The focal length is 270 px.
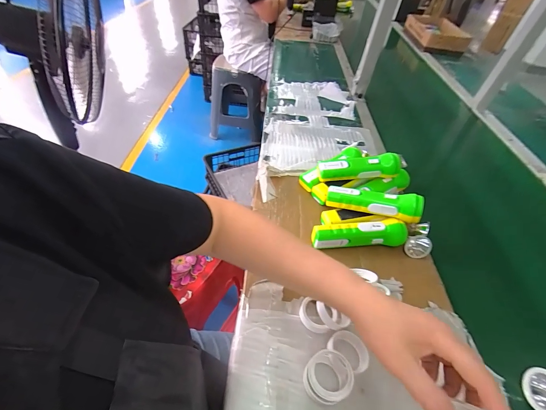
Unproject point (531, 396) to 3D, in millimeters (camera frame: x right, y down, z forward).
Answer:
(319, 237, 340)

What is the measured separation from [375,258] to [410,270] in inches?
2.31

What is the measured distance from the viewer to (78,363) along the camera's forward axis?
0.510 feet

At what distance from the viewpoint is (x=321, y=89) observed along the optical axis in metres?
0.91

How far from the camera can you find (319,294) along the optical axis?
29.5 centimetres

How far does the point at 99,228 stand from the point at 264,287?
11.53 inches

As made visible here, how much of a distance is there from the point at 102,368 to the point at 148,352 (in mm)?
38

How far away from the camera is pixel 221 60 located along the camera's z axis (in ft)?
4.73

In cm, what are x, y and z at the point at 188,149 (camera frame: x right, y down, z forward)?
(-59.6, -38.8, 189.1)

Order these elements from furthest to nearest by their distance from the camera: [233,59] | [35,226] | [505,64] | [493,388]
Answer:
[233,59] → [505,64] → [493,388] → [35,226]

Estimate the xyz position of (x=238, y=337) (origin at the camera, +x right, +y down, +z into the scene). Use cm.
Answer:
(-4.8, 18.5, 37.3)

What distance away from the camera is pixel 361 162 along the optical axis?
1.796ft

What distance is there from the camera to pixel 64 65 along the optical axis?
0.51m

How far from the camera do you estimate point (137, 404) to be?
178 millimetres

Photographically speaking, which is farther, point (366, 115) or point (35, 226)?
point (366, 115)

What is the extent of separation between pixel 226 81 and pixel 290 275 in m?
1.44

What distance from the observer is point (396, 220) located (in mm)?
482

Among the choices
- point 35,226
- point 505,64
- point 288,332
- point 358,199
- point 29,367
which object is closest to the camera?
point 29,367

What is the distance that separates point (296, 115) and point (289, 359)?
25.16 inches

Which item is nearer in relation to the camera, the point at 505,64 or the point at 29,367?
the point at 29,367

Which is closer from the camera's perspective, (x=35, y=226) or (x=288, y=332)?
(x=35, y=226)

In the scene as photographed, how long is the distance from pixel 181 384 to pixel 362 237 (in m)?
0.36

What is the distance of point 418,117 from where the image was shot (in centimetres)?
151.3
